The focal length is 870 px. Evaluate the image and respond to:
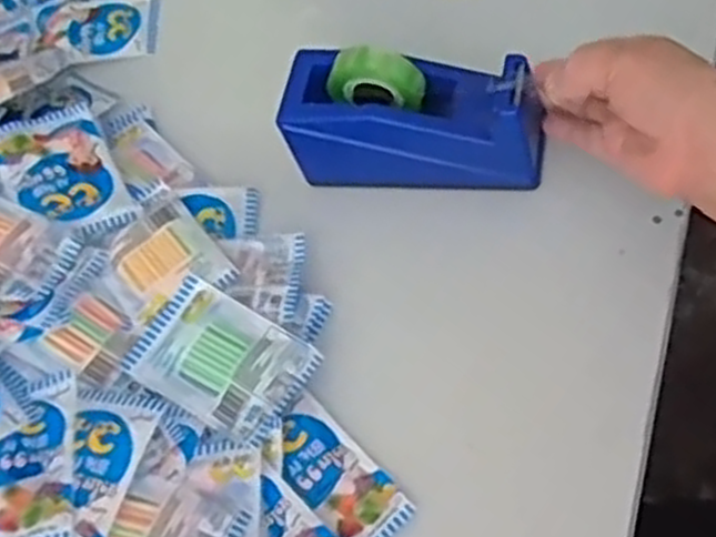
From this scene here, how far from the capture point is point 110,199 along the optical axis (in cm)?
57.2

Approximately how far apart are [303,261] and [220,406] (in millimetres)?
99

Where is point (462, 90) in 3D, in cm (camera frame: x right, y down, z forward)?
(6.1, -10.4, 50.2)

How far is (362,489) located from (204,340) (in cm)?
12.5

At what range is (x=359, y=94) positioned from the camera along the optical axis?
1.662 ft

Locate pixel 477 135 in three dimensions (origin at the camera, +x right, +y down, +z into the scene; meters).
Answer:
(0.069, -0.076, 0.494)

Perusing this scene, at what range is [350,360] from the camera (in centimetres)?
49.4

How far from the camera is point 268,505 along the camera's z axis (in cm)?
45.2

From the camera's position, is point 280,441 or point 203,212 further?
point 203,212

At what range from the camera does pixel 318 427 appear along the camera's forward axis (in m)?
0.478

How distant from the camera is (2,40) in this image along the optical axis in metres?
0.693

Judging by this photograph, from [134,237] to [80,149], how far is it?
0.257 feet

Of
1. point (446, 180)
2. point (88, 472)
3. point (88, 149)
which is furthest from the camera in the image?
point (88, 149)

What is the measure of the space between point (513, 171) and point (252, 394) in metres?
0.195

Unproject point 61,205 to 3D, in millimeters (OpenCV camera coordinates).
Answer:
(-180, -39, 562)

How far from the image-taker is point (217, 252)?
1.761 ft

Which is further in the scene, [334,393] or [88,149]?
[88,149]

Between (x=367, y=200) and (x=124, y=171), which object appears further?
(x=124, y=171)

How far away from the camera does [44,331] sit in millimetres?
521

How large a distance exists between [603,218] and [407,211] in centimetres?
11.8

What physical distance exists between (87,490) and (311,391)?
0.121 m

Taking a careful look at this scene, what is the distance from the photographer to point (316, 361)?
0.486m

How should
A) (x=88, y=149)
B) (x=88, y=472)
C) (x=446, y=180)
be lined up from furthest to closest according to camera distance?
(x=88, y=149)
(x=446, y=180)
(x=88, y=472)
